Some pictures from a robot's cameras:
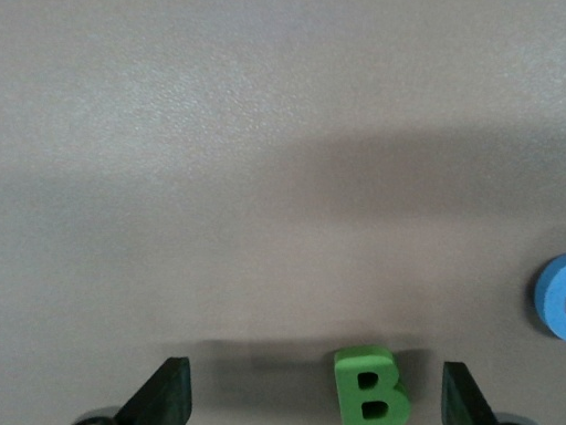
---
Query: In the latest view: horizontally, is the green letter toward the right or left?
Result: right
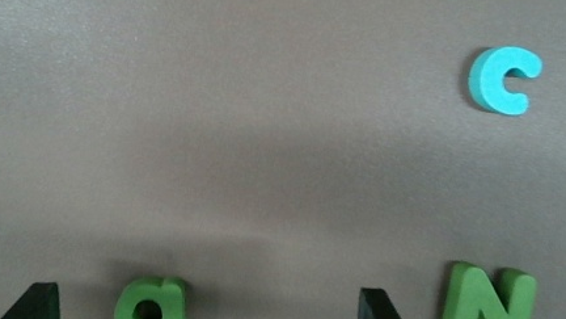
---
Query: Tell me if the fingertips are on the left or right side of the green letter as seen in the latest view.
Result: left
